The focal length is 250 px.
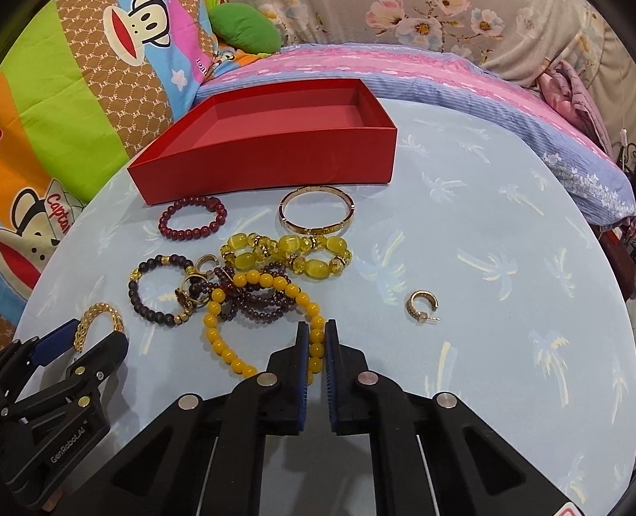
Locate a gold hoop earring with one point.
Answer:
(420, 305)

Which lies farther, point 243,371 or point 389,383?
point 243,371

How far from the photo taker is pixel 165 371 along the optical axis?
0.380 ft

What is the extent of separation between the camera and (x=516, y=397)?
0.090 meters

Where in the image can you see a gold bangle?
(316, 209)

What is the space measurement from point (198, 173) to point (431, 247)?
0.191 metres

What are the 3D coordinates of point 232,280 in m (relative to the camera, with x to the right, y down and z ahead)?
(-0.046, 0.012, 0.132)

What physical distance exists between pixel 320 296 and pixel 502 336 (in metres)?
0.112

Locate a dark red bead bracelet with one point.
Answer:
(192, 218)

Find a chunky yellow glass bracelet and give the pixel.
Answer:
(287, 254)

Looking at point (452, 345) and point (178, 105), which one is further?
point (178, 105)

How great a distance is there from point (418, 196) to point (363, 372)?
16.2 cm

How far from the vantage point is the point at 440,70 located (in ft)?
1.808

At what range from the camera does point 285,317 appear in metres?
0.135

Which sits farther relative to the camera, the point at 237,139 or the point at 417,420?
the point at 237,139

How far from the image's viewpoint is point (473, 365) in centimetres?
10.7

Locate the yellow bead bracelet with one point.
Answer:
(250,287)

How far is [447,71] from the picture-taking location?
57.2 cm

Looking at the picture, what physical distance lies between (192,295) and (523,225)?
10.36 inches

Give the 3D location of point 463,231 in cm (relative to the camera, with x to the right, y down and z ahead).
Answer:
(10.8, -2.0, 16.6)

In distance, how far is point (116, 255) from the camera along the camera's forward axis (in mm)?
179

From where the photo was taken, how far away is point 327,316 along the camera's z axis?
5.30 inches
